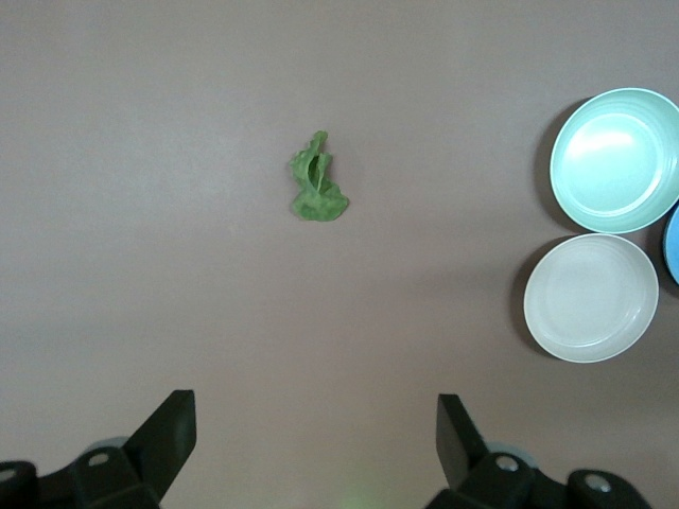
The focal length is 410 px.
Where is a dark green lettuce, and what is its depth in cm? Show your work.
Position in the image: (317, 178)
Edges: (302, 150), (325, 220)
Apparent size = √((325 − 302)² + (220 − 150)²) = 74 px
Real size ≈ 10.4 cm
Distance = focal length × real size ÷ apparent size = 410 × 10.4 ÷ 74 = 57.6 cm
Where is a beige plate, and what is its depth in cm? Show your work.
Position in the image: (592, 299)
Edges: (524, 292), (657, 305)
Apparent size = √((657 − 524)² + (305 − 292)²) = 134 px
Real size ≈ 19.9 cm
Distance = focal length × real size ÷ apparent size = 410 × 19.9 ÷ 134 = 60.9 cm
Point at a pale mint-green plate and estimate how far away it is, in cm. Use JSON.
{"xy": [619, 159], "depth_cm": 58.3}
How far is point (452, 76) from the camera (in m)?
0.572
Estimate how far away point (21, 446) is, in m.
0.673
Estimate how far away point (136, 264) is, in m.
0.620
